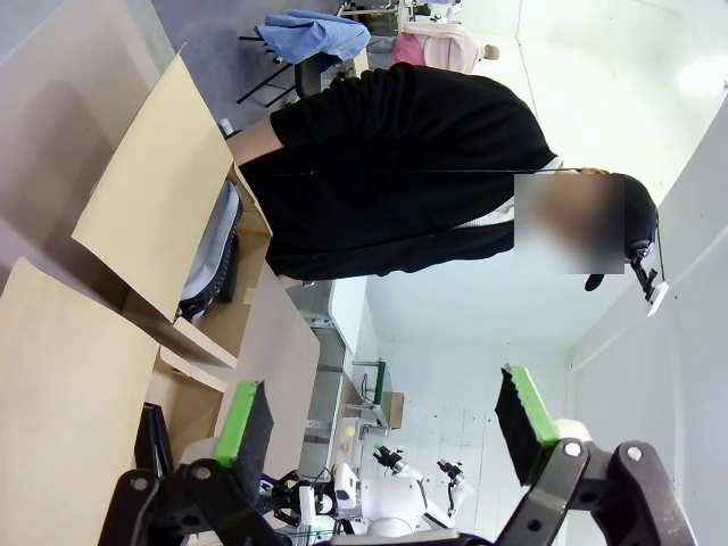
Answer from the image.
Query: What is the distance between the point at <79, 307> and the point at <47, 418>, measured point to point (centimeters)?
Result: 9.7 centimeters
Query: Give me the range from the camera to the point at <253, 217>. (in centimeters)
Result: 66.5 centimeters
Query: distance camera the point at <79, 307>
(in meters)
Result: 0.287 meters
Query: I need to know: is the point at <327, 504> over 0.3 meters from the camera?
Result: yes
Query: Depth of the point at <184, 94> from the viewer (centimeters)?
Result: 38.9 centimeters
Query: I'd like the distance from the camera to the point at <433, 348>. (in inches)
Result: 162.0 inches
